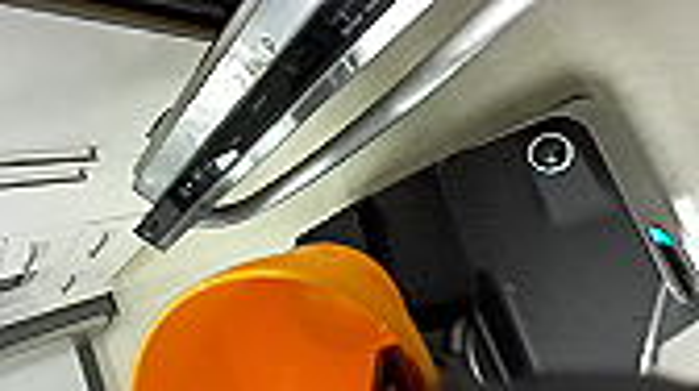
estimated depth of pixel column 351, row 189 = 1126 mm
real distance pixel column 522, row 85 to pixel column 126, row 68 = 808 mm
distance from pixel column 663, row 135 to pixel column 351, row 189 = 723 mm
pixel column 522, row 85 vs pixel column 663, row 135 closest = pixel column 663, row 135
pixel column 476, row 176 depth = 592 mm
